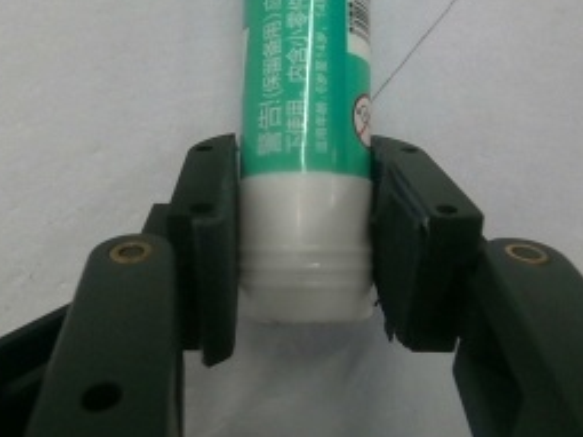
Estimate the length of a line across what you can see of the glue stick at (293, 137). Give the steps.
Actual size ≈ 2.1 cm
Edges: (243, 137), (369, 137)
Size in pixels = 369 − 243 = 126 px
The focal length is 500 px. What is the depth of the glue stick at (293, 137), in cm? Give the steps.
Distance from the camera = focal length × actual size / size in pixels = 500 × 2.1 / 126 = 8.3 cm
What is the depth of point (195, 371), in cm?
10.6
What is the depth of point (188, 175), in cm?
8.2
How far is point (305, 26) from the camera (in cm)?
8.1
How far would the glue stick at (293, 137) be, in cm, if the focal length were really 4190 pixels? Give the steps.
Distance from the camera = focal length × actual size / size in pixels = 4190 × 2.1 / 126 = 69.8 cm
